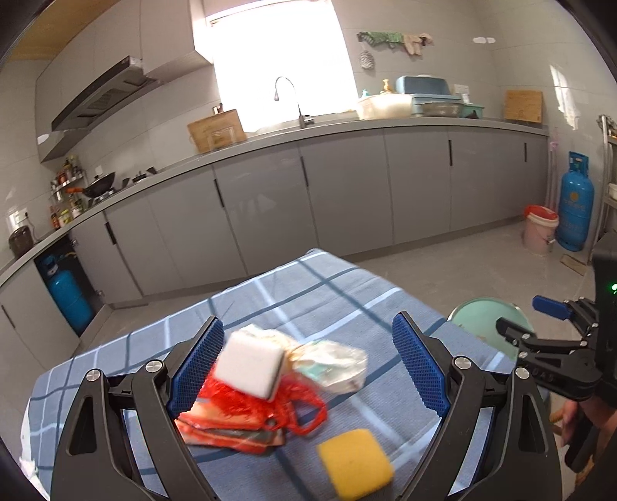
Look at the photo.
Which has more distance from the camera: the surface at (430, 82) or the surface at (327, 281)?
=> The surface at (430, 82)
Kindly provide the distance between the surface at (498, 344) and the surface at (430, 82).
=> 162 cm
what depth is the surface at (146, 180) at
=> 102 cm
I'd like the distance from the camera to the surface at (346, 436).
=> 17 cm
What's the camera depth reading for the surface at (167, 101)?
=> 127 cm
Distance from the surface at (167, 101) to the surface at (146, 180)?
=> 80 cm
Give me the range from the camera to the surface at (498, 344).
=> 40 cm
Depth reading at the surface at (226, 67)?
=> 122 cm
